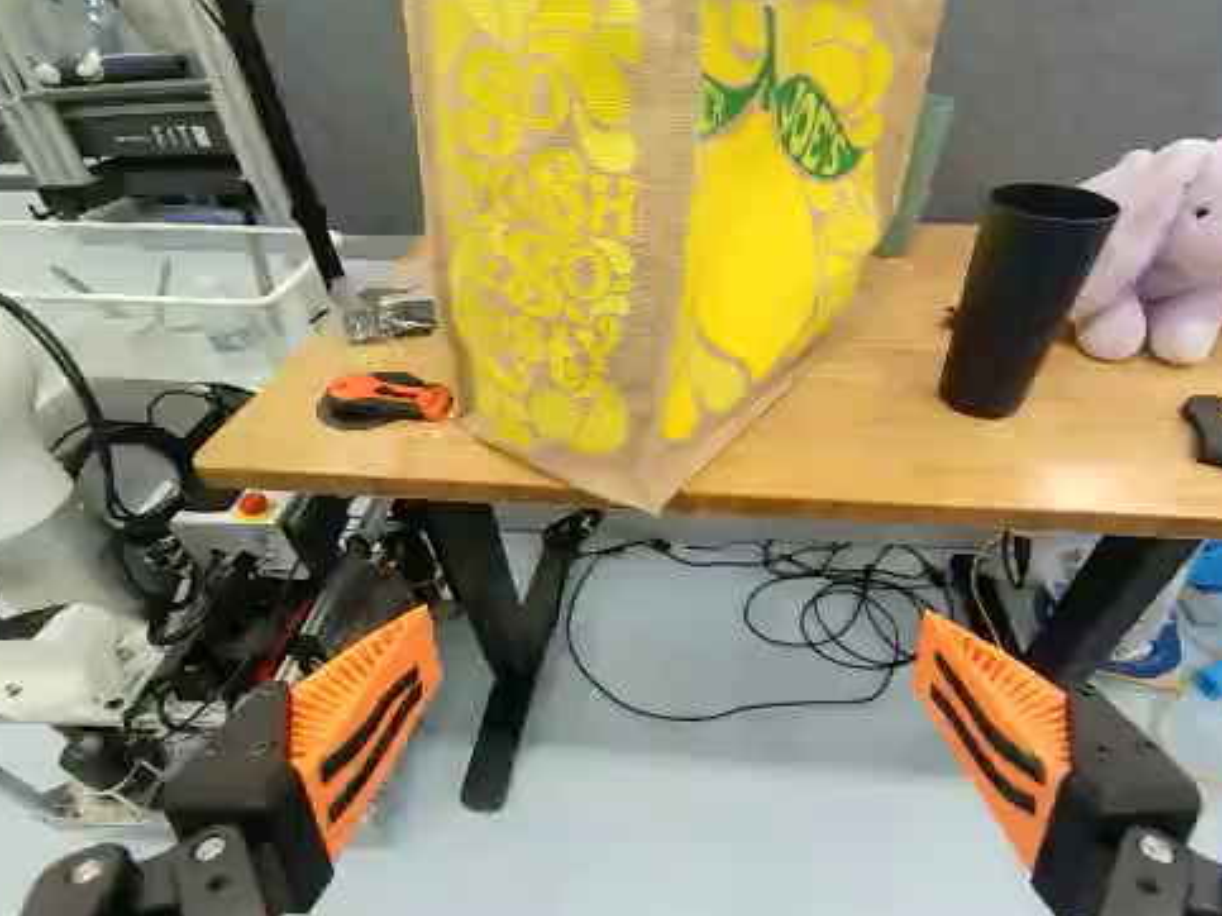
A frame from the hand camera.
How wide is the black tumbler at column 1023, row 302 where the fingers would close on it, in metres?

0.080

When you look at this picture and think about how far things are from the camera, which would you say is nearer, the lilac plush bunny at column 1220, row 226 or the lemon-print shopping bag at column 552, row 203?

lemon-print shopping bag

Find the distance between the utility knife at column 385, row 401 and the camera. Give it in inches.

18.5

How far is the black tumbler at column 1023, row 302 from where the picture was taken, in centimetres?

44.6

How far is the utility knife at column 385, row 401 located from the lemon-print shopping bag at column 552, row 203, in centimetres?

22.6

